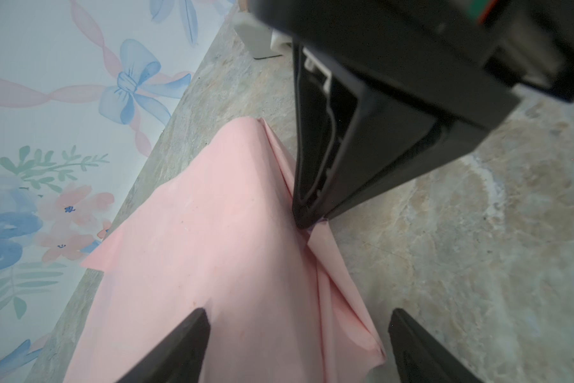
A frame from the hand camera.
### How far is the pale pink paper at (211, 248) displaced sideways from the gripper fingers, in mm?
48 mm to the left

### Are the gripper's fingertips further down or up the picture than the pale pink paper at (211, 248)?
down

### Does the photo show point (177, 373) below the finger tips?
yes

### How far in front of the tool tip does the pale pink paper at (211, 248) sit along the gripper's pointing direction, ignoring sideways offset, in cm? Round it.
3 cm

